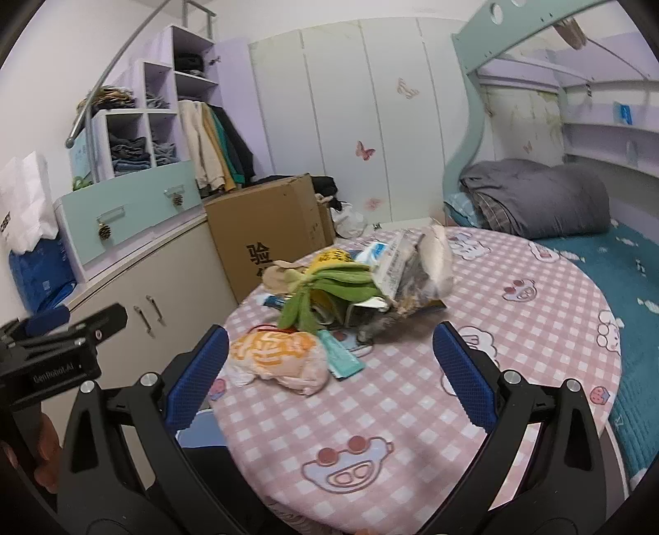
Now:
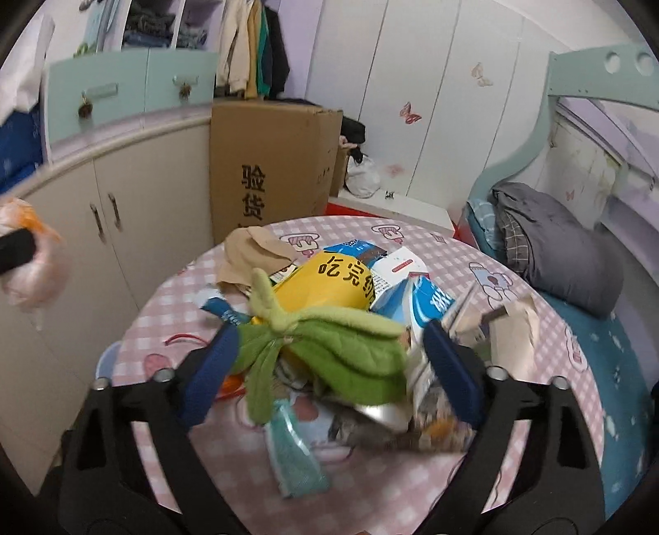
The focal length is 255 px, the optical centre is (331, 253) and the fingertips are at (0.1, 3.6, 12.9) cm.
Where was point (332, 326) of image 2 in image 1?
[329, 270]
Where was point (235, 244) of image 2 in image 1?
[269, 276]
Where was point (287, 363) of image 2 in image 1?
[318, 307]
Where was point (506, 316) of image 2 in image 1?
[425, 236]
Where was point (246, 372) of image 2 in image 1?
[296, 322]
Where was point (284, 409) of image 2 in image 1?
[325, 332]
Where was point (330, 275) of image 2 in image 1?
[325, 260]
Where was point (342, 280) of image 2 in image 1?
[332, 259]
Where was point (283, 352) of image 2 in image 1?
[312, 297]
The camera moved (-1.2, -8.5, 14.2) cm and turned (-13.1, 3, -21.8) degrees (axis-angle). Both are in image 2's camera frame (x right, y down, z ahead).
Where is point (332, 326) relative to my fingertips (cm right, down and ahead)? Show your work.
Match in image 1: (329, 270)
Lens distortion: small
Without the rotation = (329, 270) rotated by (13.1, -3, 21.8) degrees = (321, 208)
Shift in y = 208 − 326 = -118 px
Pixels from centre = 208 − 253 = -45 px
Depth = (focal length × move down − pixels from centre × move ahead) ÷ shift = (255 × (-8.5) − (-45) × 14.2) ÷ (-118) = (-2167.5 − (-639)) ÷ (-118) = -1528.5 ÷ (-118) = 13.0 cm
Right of the camera = (x − centre x) × depth ÷ focal length = (332 − 331) × 13.0 ÷ 255 = 0.1 cm
Down from the camera = (y − centre y) × depth ÷ focal length = (326 − 253) × 13.0 ÷ 255 = 3.7 cm
Offset = (right, down, depth) − fingertips = (0.1, 3.7, 13.0) − (0.1, 3.6, 12.9) = (0.0, 0.1, 0.1) cm
Is that point where the fingertips would close? yes
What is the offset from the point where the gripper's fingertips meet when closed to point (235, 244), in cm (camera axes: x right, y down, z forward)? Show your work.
Match in image 1: (269, 276)
Lens distortion: small
Without the rotation = (269, 276) rotated by (13.1, -3, 21.8) degrees = (261, 191)
Shift in y = 191 − 244 = -53 px
Pixels from centre = 191 − 253 = -62 px
Depth = (focal length × move down − pixels from centre × move ahead) ÷ shift = (255 × (-8.5) − (-62) × 14.2) ÷ (-53) = (-2167.5 − (-880.4)) ÷ (-53) = -1287.1 ÷ (-53) = 24.3 cm
Right of the camera ≈ -9.6 cm
Down from the camera ≈ -0.9 cm
Offset = (right, down, depth) − fingertips = (-9.6, -0.9, 24.3) − (0.1, 3.6, 12.9) = (-9.7, -4.5, 11.4) cm
Is that point where the fingertips would close? no
